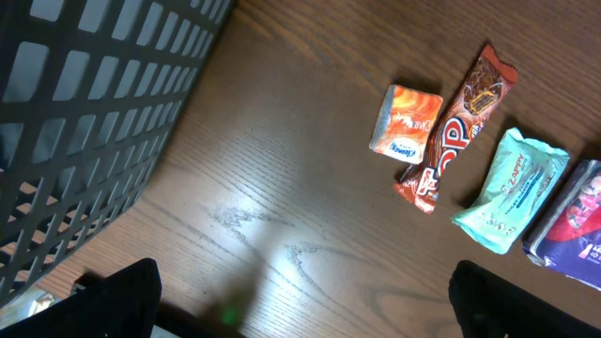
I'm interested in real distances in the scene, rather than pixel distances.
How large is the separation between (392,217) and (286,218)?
0.129 m

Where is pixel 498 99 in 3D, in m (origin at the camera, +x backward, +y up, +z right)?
(-0.316, 0.073, 0.205)

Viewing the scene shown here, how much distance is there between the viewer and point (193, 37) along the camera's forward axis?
264 mm

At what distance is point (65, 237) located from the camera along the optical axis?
227 mm

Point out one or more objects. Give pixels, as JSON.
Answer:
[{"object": "black mesh basket", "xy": [85, 122]}]

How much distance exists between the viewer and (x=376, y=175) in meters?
0.359

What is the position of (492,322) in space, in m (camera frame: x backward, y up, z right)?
(-0.077, -0.039, 0.048)

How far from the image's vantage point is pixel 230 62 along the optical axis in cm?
34.3

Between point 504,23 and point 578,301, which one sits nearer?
point 504,23

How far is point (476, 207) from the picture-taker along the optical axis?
0.325 meters

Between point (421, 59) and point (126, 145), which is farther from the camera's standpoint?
point (421, 59)

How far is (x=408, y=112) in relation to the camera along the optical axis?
12.17 inches

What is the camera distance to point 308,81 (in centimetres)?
34.2

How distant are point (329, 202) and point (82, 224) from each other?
0.246 metres

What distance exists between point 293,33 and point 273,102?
0.078 metres

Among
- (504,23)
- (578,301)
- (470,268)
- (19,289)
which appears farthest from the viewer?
(578,301)

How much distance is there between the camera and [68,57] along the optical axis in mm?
147

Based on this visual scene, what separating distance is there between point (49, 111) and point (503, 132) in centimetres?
39.6
